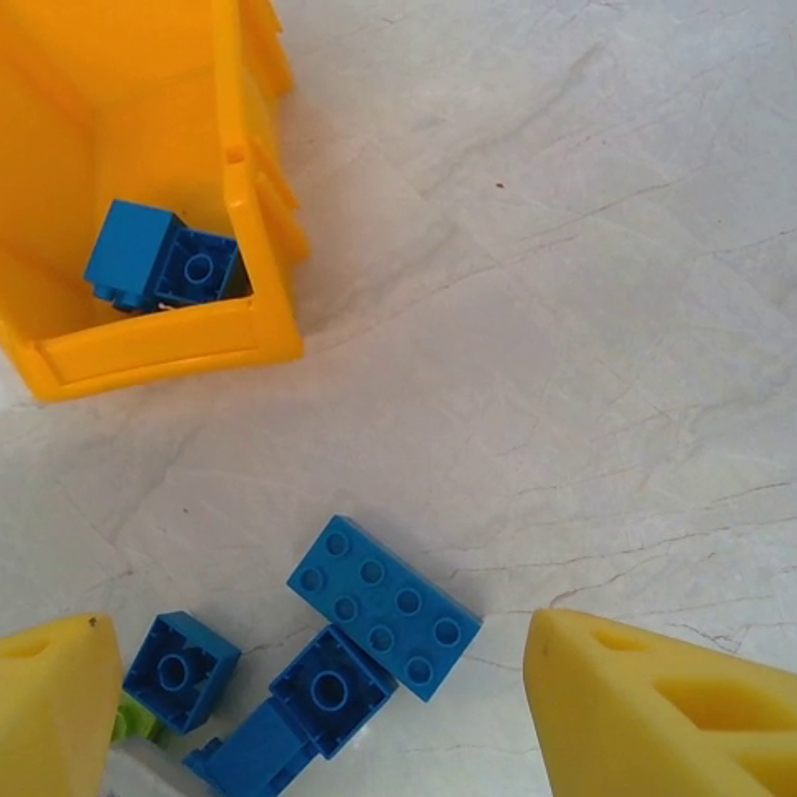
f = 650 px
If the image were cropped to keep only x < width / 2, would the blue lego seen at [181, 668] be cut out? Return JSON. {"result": "no"}
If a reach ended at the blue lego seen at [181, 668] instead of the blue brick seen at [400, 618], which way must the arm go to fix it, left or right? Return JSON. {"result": "right"}
